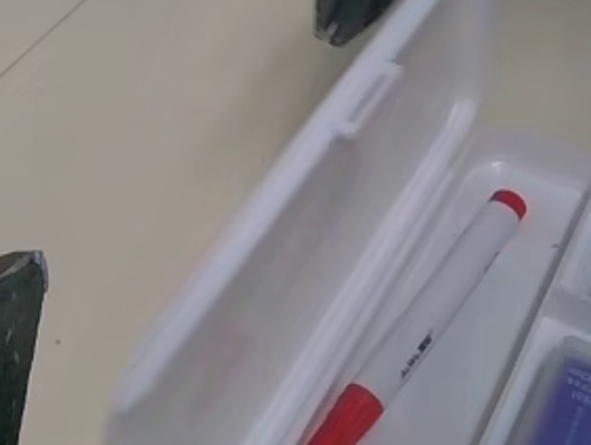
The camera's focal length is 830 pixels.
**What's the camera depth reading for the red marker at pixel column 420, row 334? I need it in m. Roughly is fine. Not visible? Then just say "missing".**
The red marker at pixel column 420, row 334 sits about 0.26m away.

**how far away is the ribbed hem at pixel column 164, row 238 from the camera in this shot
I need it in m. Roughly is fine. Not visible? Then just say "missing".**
missing

